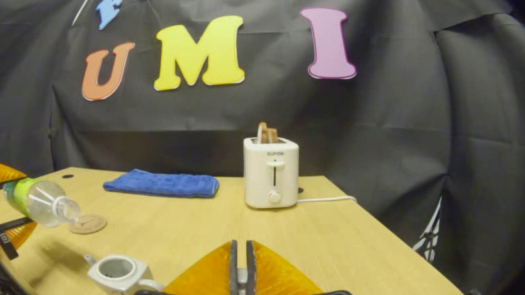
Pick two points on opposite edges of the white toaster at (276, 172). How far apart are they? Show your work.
True size ≈ 12.3 cm
Edge pixels: (243, 172), (298, 172)
Apparent size = 298 - 243 = 55 px
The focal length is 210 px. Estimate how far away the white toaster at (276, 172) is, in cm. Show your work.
Depth = focal length * true size / apparent size = 210 * 12.3 / 55 = 47.0 cm
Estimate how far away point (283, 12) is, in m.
0.59
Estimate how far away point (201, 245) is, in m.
0.31
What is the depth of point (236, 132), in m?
0.69
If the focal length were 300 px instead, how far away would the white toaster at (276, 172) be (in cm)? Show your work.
Depth = focal length * true size / apparent size = 300 * 12.3 / 55 = 67.1 cm
